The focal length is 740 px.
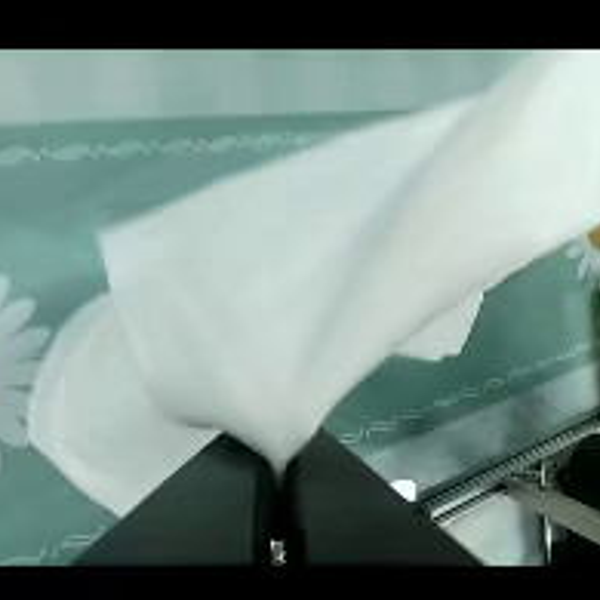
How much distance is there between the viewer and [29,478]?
1.301 feet

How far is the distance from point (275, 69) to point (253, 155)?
2.73 inches

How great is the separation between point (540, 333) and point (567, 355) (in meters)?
0.05

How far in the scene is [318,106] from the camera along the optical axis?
54.6 cm

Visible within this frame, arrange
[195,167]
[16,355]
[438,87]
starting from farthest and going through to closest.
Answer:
[438,87] → [195,167] → [16,355]

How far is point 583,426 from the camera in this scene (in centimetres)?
70.9

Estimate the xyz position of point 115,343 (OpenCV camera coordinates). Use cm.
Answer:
(-10.9, 2.5, 43.3)

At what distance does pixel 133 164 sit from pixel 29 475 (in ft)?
0.63

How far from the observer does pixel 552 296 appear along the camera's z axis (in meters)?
0.70

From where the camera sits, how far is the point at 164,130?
46.8 centimetres

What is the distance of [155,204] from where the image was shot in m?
0.46

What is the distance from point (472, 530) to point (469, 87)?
0.38 m

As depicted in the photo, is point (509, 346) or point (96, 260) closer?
point (96, 260)

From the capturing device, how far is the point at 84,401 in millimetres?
418

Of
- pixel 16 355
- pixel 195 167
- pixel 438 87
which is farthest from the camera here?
pixel 438 87

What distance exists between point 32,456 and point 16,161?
16.4cm

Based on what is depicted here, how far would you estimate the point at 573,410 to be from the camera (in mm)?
717

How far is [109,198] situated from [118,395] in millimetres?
117

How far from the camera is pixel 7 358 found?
0.40m

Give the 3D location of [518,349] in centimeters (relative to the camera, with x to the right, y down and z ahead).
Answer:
(19.6, 4.4, 66.8)

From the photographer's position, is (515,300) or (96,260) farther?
(515,300)

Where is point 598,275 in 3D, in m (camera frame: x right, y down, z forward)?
(0.300, -0.025, 0.748)
